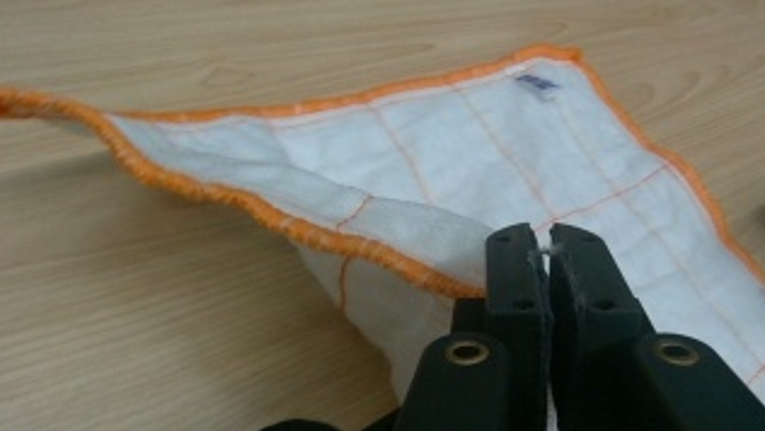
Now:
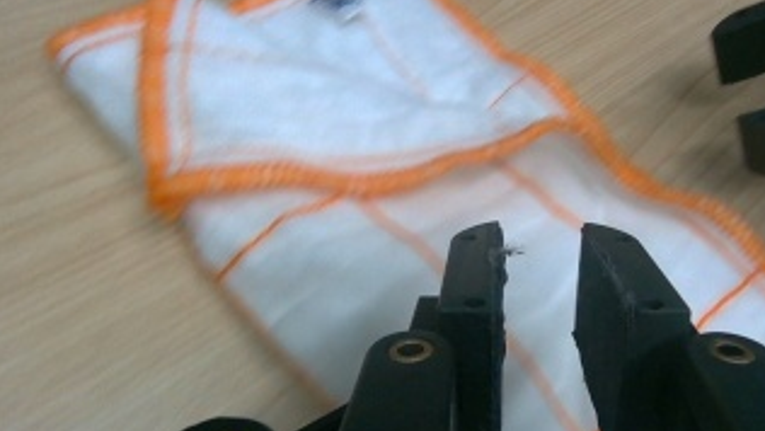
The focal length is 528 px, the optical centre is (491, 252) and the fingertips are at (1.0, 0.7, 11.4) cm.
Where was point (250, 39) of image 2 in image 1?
[478, 100]
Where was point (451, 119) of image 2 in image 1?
[615, 185]
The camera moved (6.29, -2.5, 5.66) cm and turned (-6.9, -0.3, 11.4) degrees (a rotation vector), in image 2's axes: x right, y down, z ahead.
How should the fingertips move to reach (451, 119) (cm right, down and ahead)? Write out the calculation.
Same point in image 1: (615, 185)
Lens distortion: small
Without the rotation = (615, 185) rotated by (6.9, 0.3, -11.4) degrees = (599, 95)
Disparity in x = 599 − 451 = 148 px
Pixels from centre = 599 − 491 = 108 px
Depth = (focal length × move right − pixels from centre × move ahead) / disparity = (528 × 6.29 − 108 × 5.66) / 148 = (3321.12 − 611.28) / 148 = 2709.84 / 148 = 18.3 cm
Right of the camera = (x − centre x) × depth / focal length = (451 − 491) × 18.3 / 528 = -1.4 cm
Down from the camera = (y − centre y) × depth / focal length = (119 − 252) × 18.3 / 528 = -4.6 cm
Offset = (right, down, depth) − fingertips = (-1.4, -4.6, 18.3) − (1.0, 0.7, 11.4) = (-2.4, -5.3, 6.9) cm
Between the fingers? no
